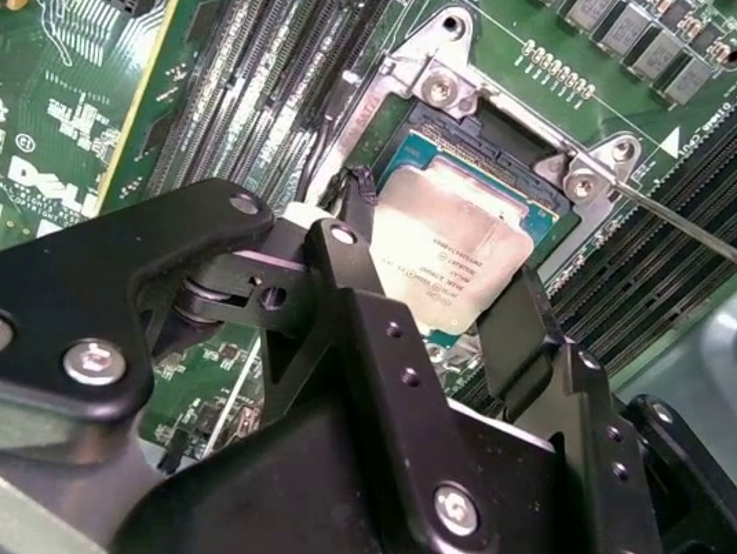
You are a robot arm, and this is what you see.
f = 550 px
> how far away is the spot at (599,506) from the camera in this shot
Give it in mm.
About 75 mm.
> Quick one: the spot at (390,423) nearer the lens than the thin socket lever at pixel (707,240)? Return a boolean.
True
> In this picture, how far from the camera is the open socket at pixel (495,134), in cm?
About 14.4 cm.
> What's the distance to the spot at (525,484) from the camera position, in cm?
About 8.2 cm.
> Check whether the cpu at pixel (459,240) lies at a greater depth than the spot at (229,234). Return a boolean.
True
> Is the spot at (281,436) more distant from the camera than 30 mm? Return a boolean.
True
